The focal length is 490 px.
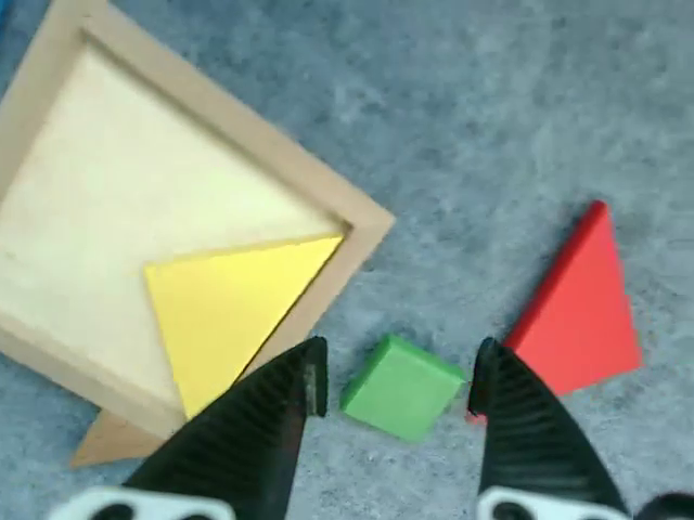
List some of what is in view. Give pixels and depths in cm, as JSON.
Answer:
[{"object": "red triangle", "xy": [575, 314], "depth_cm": 17.5}, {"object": "green square", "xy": [403, 386], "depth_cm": 18.3}]

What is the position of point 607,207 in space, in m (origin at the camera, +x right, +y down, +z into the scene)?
(0.084, -0.018, 0.166)

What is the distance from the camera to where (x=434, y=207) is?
171mm

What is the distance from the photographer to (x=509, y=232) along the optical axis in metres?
0.174

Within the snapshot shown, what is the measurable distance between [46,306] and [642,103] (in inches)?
8.48

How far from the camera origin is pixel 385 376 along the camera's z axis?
0.181 m

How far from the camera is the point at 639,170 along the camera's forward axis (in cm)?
16.8

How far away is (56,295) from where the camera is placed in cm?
17.4

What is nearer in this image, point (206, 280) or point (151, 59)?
point (151, 59)

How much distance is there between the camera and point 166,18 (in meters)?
0.151

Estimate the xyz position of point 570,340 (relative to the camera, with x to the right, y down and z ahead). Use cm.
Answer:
(7.7, 2.9, 17.9)

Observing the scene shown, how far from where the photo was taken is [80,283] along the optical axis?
6.84 inches

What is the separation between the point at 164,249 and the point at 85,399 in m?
0.074

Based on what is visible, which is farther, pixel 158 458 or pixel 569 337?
pixel 569 337

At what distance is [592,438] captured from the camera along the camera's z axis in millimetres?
202

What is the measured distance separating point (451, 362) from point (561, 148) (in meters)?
0.087
